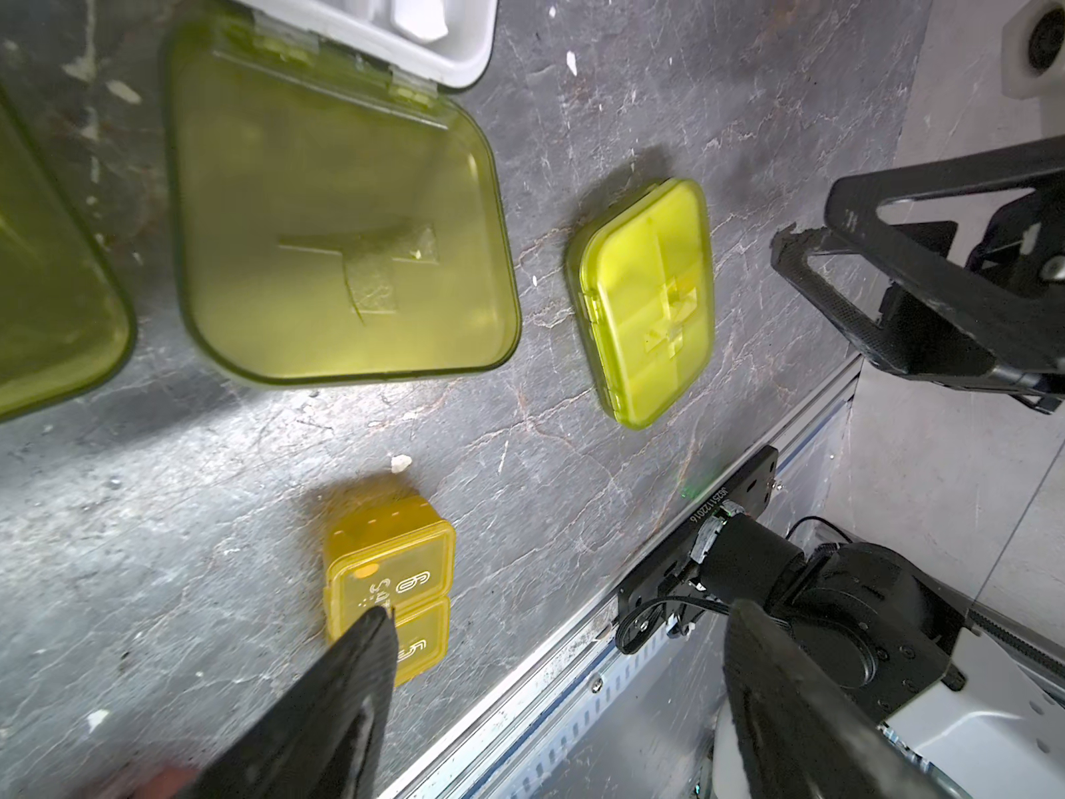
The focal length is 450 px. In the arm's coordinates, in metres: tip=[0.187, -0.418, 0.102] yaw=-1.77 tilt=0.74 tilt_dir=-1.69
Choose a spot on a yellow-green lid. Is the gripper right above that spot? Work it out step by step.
Yellow-green lid: at (30, 292)
Where the gripper would land: (390, 459)
Error right in the image ≈ -0.063 m
Error up in the image ≈ 0.065 m
Image right, in the arm's axes = (cos(yaw), sin(yaw)) = (cos(-1.77), sin(-1.77)) = (-0.198, -0.980)
Image up, in the arm's axes = (-sin(yaw), cos(yaw)) = (0.980, -0.198)
Move = error right × image right + error up × image up = -0.063 × (-0.198, -0.980) + 0.065 × (0.980, -0.198) = (0.076, 0.049) m
New position = tip + move = (0.187, -0.418) + (0.076, 0.049) = (0.263, -0.369) m
Distance to move = √(0.076² + 0.049²) = 0.090 m
Lined up (within 0.02 m)? 0.090 ≥ 0.02, so no
